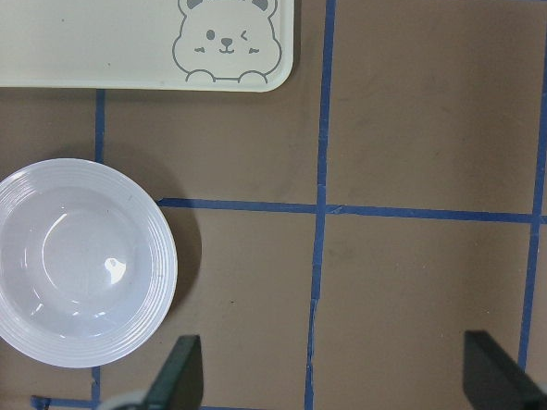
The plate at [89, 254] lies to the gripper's left.
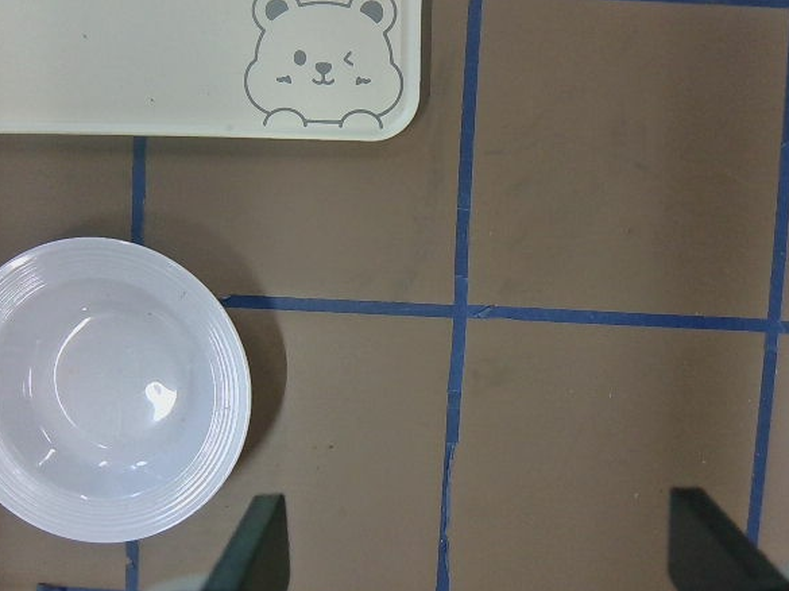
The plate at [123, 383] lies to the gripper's left.
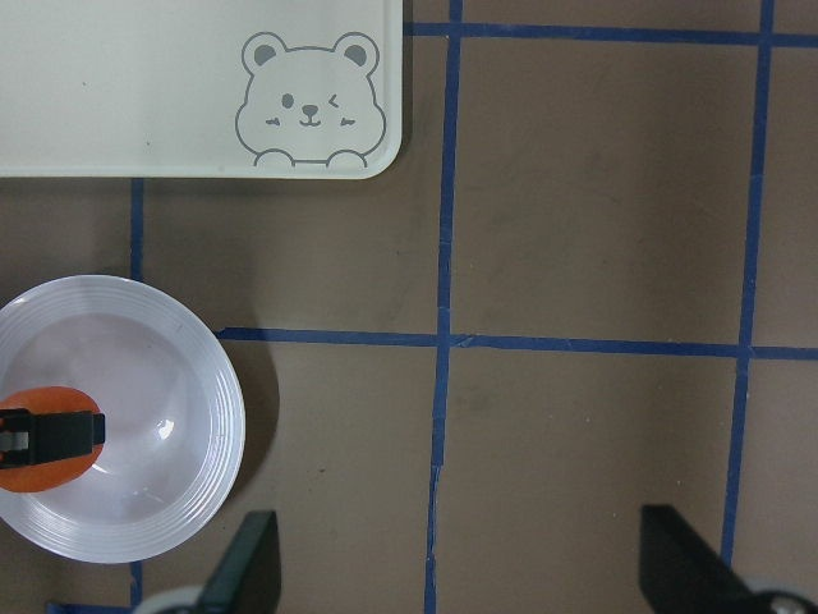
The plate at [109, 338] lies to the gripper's left.
